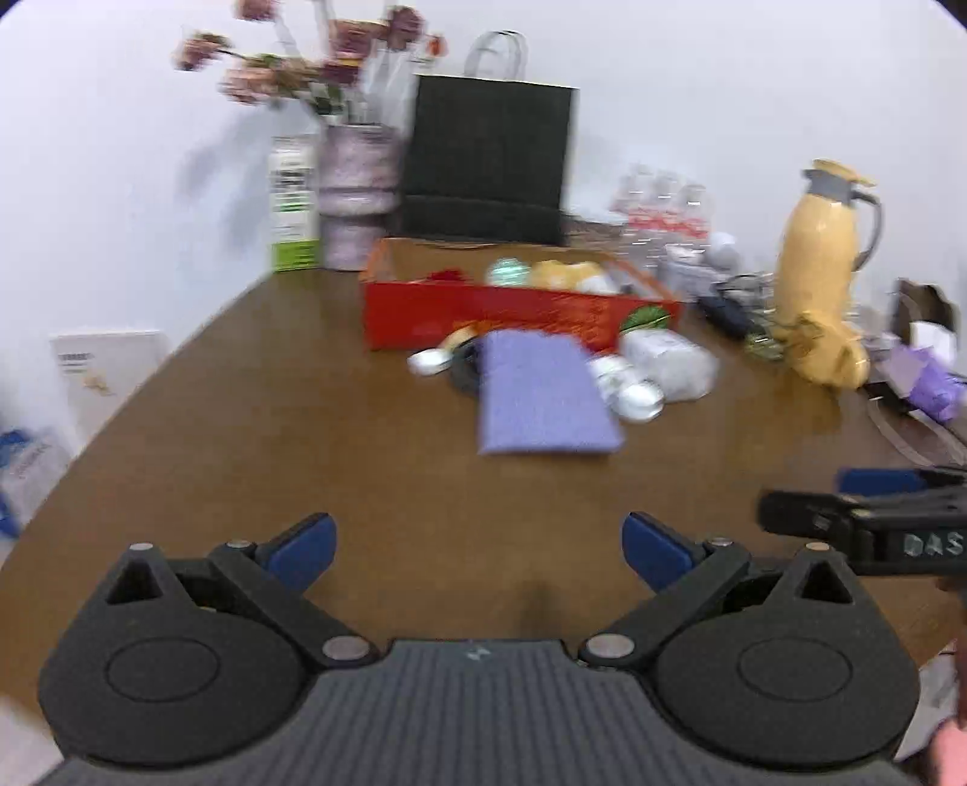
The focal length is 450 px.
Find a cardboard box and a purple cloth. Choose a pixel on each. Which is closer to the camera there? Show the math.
Cardboard box: pixel (408, 312), depth ≈ 41.7 cm
Purple cloth: pixel (542, 402), depth ≈ 34.0 cm
Depths: 34.0 < 41.7
Closer to the camera: purple cloth
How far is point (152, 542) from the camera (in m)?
0.21
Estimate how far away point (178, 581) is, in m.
0.07
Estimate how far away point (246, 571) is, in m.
0.08
